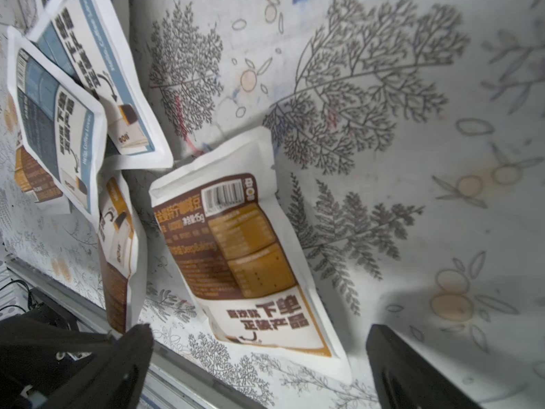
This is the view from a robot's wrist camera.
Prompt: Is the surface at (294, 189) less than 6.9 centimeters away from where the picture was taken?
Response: No

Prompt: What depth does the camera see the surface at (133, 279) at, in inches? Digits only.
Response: 6.0

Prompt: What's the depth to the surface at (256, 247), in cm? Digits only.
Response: 10.1

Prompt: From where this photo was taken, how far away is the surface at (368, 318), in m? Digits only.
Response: 0.110

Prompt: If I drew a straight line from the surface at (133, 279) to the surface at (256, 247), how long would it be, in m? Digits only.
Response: 0.106

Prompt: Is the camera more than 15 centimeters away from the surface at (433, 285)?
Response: No

